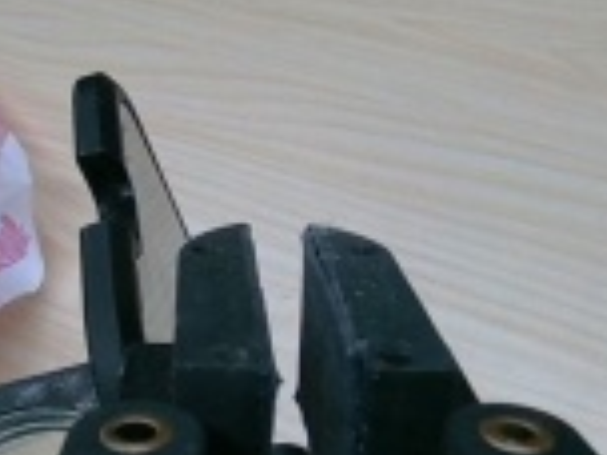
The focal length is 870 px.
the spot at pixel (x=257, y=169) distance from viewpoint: 0.353 m
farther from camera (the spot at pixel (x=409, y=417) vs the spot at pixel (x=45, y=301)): the spot at pixel (x=45, y=301)
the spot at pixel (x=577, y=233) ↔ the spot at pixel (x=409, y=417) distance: 0.247 m
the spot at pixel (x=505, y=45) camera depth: 0.386 m
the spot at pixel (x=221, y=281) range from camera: 0.092 m
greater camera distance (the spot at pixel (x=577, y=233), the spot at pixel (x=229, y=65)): the spot at pixel (x=229, y=65)
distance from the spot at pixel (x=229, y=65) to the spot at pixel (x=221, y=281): 0.322 m
